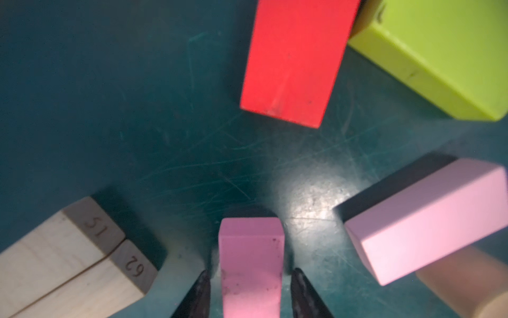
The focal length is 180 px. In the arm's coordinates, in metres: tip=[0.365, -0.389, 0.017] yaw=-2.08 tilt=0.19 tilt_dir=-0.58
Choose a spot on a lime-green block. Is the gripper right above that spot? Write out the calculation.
Lime-green block: at (434, 54)
Where the gripper would land: (249, 275)
Error right in the image ≈ 0.062 m
Error up in the image ≈ 0.093 m
Image right, in the arm's axes = (cos(yaw), sin(yaw)) = (cos(-2.08), sin(-2.08)) = (-0.487, -0.873)
Image up, in the arm's axes = (-sin(yaw), cos(yaw)) = (0.873, -0.487)
Move = error right * image right + error up * image up = 0.062 * (-0.487, -0.873) + 0.093 * (0.873, -0.487) = (0.051, -0.099) m
Goal = tip + move = (0.365, -0.389) + (0.051, -0.099) = (0.416, -0.488) m
Length of the move = sqrt(0.051^2 + (-0.099)^2) = 0.111 m
Lined up (within 0.02 m)? 0.111 >= 0.02, so no
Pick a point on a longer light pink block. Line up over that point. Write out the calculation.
Longer light pink block: at (429, 217)
Where the gripper would land: (249, 275)
Error right in the image ≈ 0.077 m
Error up in the image ≈ 0.036 m
Image right, in the arm's axes = (cos(yaw), sin(yaw)) = (cos(-2.08), sin(-2.08)) = (-0.487, -0.873)
Image up, in the arm's axes = (-sin(yaw), cos(yaw)) = (0.873, -0.487)
Move = error right * image right + error up * image up = 0.077 * (-0.487, -0.873) + 0.036 * (0.873, -0.487) = (-0.006, -0.085) m
Goal = tip + move = (0.365, -0.389) + (-0.006, -0.085) = (0.359, -0.474) m
Length of the move = sqrt((-0.006)^2 + (-0.085)^2) = 0.085 m
Lined up before moving (within 0.02 m)? 0.085 >= 0.02, so no
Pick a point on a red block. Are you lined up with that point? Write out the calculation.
Red block: at (294, 60)
Where the gripper would land: (249, 275)
Error right in the image ≈ 0.015 m
Error up in the image ≈ 0.091 m
Image right, in the arm's axes = (cos(yaw), sin(yaw)) = (cos(-2.08), sin(-2.08)) = (-0.487, -0.873)
Image up, in the arm's axes = (-sin(yaw), cos(yaw)) = (0.873, -0.487)
Move = error right * image right + error up * image up = 0.015 * (-0.487, -0.873) + 0.091 * (0.873, -0.487) = (0.072, -0.057) m
Goal = tip + move = (0.365, -0.389) + (0.072, -0.057) = (0.437, -0.446) m
Length of the move = sqrt(0.072^2 + (-0.057)^2) = 0.092 m
Lined up (within 0.02 m)? 0.092 >= 0.02, so no
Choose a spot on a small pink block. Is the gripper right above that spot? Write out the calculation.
Small pink block: at (252, 256)
Where the gripper would land: (249, 275)
Error right in the image ≈ 0.001 m
Error up in the image ≈ 0.020 m
Image right, in the arm's axes = (cos(yaw), sin(yaw)) = (cos(-2.08), sin(-2.08)) = (-0.487, -0.873)
Image up, in the arm's axes = (-sin(yaw), cos(yaw)) = (0.873, -0.487)
Move = error right * image right + error up * image up = 0.001 * (-0.487, -0.873) + 0.020 * (0.873, -0.487) = (0.017, -0.011) m
Goal = tip + move = (0.365, -0.389) + (0.017, -0.011) = (0.382, -0.400) m
Length of the move = sqrt(0.017^2 + (-0.011)^2) = 0.02025 m
Lined up (within 0.02 m)? 0.02025 >= 0.02, so no
